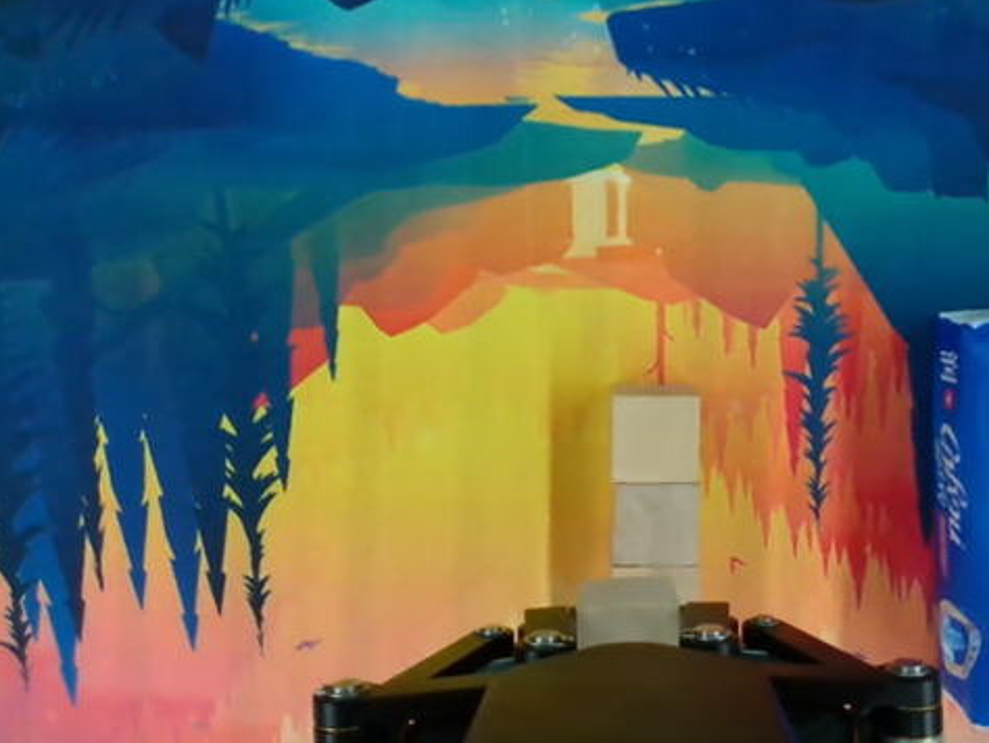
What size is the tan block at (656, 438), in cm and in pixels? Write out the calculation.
True size ≈ 3.1 cm
Edge pixels: (656, 387), (656, 481)
Size in the image = 481 - 387 = 94 px
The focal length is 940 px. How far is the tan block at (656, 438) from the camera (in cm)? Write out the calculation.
Depth = focal length * true size / size in the image = 940 * 3.1 / 94 = 31.0 cm
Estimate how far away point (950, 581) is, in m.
0.334
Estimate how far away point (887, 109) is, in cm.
33.2
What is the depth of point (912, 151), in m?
0.335
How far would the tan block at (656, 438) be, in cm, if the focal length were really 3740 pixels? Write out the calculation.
Depth = focal length * true size / size in the image = 3740 * 3.1 / 94 = 123.3 cm
